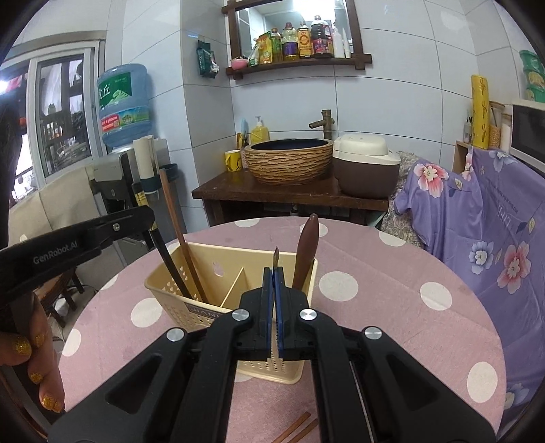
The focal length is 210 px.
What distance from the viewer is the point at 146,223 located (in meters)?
0.138

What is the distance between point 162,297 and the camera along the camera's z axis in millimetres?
153

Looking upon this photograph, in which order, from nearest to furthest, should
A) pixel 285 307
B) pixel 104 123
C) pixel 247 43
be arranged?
pixel 285 307
pixel 104 123
pixel 247 43

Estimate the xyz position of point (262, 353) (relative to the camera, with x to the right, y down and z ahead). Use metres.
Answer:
(-0.004, 0.048, 0.065)

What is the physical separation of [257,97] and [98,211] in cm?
106.3

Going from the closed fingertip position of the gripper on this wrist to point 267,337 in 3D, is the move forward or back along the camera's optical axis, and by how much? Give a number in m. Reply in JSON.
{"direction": "back", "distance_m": 0.058}

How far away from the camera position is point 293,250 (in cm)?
43.4

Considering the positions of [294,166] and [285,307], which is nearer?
[285,307]

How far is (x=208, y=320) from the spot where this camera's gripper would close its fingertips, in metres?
0.069

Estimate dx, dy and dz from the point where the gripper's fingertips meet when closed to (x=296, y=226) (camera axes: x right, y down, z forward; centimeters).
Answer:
(6.1, -2.1, 38.8)

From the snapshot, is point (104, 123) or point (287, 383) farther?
point (104, 123)

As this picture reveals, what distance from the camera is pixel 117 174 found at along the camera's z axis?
67.8cm

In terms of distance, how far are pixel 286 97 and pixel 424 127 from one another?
2.467ft

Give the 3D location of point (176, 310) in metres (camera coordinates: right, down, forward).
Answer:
(-0.084, 0.079, 0.158)

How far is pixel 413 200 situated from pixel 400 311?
1.431ft

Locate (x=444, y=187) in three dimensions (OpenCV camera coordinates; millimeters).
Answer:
(550, -106, 495)

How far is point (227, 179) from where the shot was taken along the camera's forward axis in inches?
37.82

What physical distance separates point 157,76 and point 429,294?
4.022ft

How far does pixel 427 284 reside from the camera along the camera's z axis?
0.289 m

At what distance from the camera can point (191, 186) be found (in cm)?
94.1

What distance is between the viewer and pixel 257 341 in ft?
0.224

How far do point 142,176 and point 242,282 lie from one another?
76.1cm

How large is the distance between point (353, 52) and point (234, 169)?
88.0cm

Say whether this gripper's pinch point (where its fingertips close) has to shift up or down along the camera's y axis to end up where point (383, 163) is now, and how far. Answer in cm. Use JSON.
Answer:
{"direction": "up", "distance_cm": 20.4}

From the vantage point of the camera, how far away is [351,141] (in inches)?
22.30

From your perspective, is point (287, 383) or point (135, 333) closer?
point (287, 383)

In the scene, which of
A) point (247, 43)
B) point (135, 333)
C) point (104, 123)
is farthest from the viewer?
point (247, 43)
